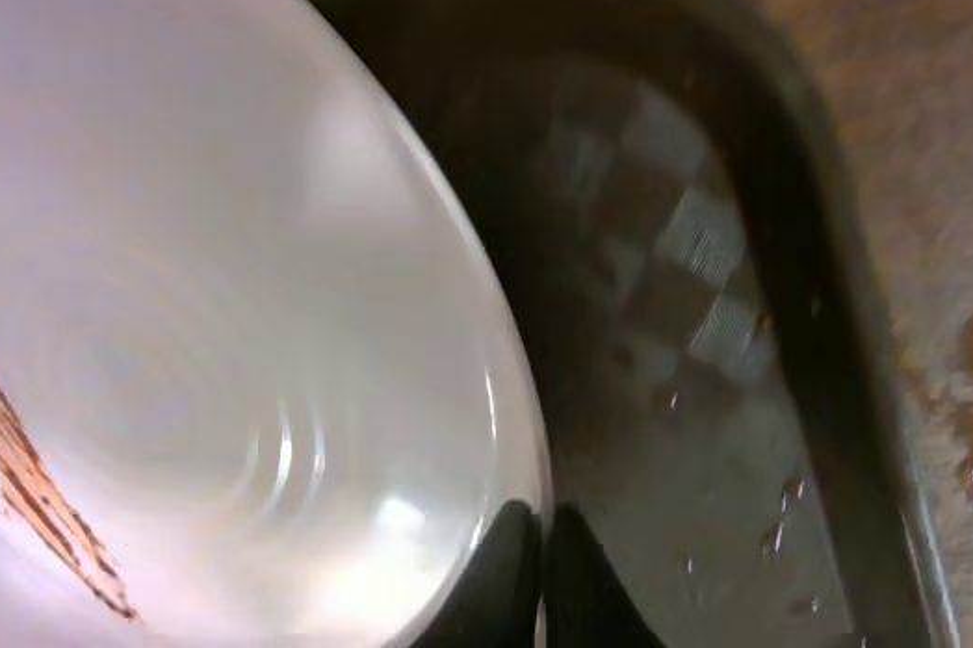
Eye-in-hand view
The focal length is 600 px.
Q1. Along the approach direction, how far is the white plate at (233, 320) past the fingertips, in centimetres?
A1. About 3.5 cm, forward only.

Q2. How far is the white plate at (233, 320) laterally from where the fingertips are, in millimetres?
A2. Close to 61 mm left.

